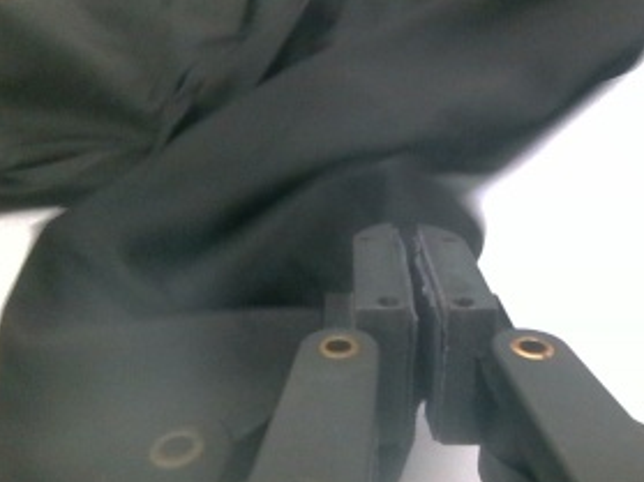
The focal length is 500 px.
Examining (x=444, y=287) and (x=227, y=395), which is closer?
(x=444, y=287)

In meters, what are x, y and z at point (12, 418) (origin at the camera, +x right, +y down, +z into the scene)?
(-0.077, 0.044, 0.131)

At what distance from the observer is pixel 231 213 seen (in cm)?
17.0

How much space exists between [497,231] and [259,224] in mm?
84

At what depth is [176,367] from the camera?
13.0 cm

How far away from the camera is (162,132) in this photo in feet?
0.659

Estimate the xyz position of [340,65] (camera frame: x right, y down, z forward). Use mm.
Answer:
(7, -65, 184)

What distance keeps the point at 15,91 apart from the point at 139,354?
145 millimetres

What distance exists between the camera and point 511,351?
0.218 ft

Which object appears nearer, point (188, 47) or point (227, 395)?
point (227, 395)

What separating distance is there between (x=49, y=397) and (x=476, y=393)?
107mm

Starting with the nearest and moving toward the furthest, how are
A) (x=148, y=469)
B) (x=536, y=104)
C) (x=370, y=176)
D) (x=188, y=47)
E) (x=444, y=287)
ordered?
(x=148, y=469)
(x=444, y=287)
(x=370, y=176)
(x=536, y=104)
(x=188, y=47)

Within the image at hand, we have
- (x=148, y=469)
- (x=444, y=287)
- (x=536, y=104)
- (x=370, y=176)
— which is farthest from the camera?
(x=536, y=104)

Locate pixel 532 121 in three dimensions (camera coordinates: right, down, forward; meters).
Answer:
(0.082, -0.047, 0.188)

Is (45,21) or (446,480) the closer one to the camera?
(446,480)

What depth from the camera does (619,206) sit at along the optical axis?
0.570ft

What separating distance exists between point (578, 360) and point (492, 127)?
135mm

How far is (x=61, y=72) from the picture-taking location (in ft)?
0.696

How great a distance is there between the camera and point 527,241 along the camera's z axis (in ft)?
0.566

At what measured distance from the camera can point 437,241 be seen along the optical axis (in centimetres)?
9.8

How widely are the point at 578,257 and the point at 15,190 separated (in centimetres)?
21.0

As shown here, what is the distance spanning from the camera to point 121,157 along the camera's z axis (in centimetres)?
20.2

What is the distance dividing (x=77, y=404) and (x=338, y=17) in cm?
18.4
